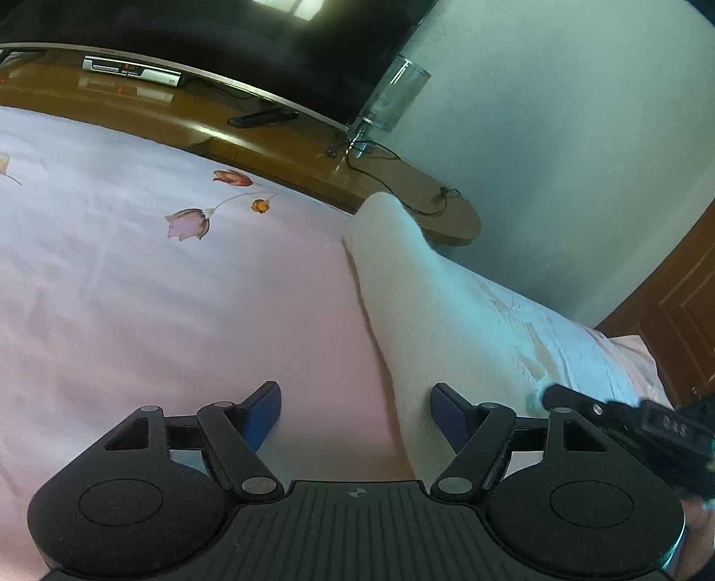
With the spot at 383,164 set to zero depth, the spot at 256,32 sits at -34 centimeters.
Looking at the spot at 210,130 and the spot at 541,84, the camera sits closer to the spot at 210,130.
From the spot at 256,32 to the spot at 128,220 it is 56 centimeters.
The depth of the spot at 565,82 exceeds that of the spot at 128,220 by 58 centimeters.
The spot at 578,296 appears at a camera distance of 142 centimeters.
